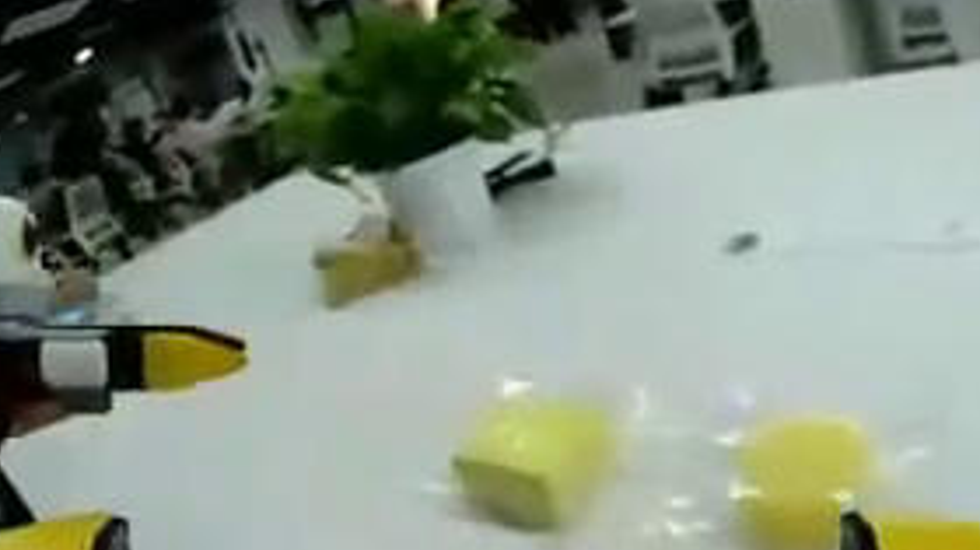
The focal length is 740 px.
How wide is the square block located at x=537, y=453, so I know how far to open the claw (millimeters)? Number only.
=> 96
Give me the direct distance from the potted plant located at x=411, y=92 to the square block located at x=537, y=453. I need it in millimeters. Number only.
=> 594
which one closer to camera, the square block located at x=537, y=453 or the round block located at x=796, y=478?
=> round block
